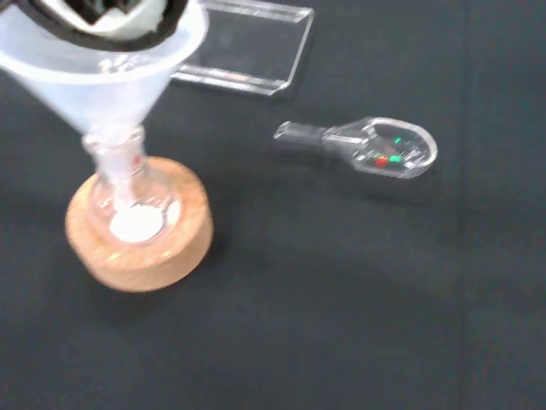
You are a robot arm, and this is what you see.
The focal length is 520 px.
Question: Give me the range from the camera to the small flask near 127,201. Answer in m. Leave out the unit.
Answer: 0.284

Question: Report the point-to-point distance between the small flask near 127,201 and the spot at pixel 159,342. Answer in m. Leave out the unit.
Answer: 0.080

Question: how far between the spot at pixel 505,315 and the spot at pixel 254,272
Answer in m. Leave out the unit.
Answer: 0.146

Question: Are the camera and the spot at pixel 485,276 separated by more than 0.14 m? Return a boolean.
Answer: True

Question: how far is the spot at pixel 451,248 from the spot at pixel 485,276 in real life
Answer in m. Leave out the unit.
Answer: 0.025

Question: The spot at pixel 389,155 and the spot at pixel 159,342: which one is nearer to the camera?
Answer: spot at pixel 159,342

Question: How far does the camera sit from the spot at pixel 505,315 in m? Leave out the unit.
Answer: 0.299

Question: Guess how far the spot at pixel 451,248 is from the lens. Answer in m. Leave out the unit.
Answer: 0.323

